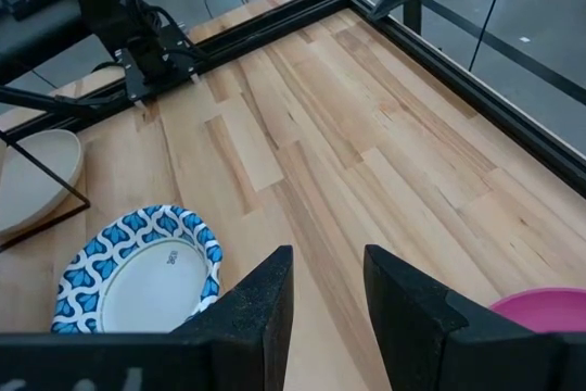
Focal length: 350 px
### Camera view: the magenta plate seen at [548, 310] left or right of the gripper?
Confirmed: right.

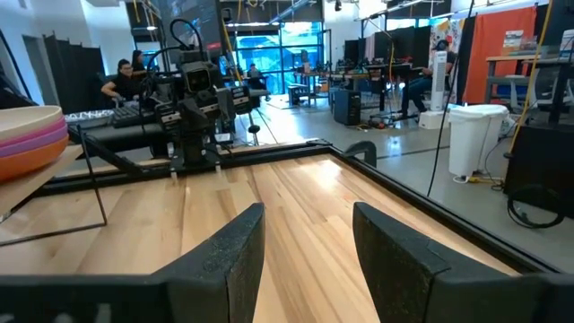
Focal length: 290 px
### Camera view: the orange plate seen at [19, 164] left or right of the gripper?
Confirmed: left.

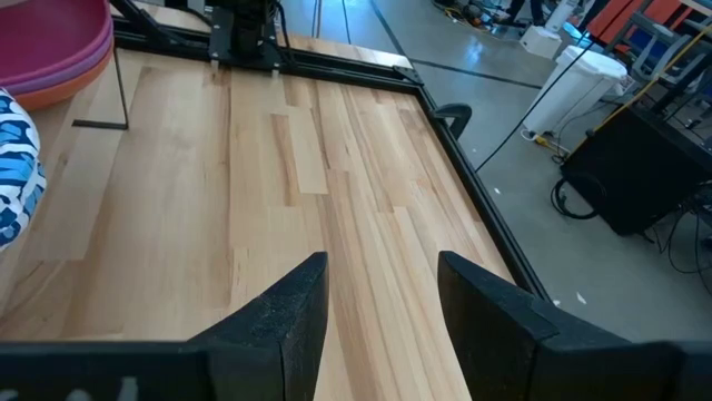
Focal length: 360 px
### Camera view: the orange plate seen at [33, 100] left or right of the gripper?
Confirmed: left.

